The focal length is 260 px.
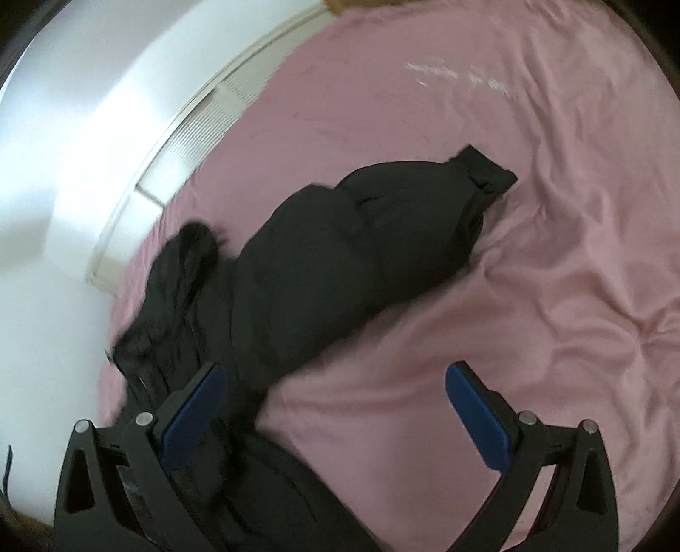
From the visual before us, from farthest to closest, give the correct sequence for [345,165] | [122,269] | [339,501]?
[122,269]
[345,165]
[339,501]

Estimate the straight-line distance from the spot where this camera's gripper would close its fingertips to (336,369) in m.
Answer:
0.126

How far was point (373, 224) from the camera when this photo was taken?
238 millimetres

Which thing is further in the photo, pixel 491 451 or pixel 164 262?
pixel 164 262

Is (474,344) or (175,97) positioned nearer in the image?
(474,344)

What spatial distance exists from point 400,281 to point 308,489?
209 millimetres

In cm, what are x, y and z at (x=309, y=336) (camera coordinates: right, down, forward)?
(-2.8, 5.1, 25.7)

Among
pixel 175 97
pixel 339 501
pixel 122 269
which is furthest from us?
pixel 122 269

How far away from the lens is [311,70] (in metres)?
0.581

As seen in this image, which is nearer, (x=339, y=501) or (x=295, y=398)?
(x=339, y=501)

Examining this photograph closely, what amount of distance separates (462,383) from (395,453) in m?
0.142

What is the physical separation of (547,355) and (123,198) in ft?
5.757

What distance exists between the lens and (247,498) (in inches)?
7.74

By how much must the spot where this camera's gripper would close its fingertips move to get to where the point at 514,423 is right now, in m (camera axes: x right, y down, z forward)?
(0.055, 0.007, -0.070)

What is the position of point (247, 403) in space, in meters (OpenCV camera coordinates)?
(-0.106, 0.140, 0.273)

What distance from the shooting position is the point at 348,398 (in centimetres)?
23.0

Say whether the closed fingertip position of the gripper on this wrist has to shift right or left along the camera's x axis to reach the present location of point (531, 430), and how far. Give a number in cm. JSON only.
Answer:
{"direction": "right", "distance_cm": 5.9}

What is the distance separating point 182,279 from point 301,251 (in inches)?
12.84

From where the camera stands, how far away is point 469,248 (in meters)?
0.207

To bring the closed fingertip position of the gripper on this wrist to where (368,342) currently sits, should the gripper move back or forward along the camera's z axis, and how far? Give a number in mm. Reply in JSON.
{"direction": "forward", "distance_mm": 110}

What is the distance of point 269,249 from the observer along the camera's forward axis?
0.317 meters

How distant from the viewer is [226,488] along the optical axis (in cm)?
21.5

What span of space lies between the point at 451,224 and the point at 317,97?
550 mm

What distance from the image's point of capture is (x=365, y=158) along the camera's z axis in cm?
36.2

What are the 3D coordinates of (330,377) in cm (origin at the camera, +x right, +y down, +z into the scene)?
(-0.7, 9.2, 24.7)

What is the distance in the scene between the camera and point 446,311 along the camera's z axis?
0.207m

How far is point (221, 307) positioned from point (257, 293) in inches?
3.58
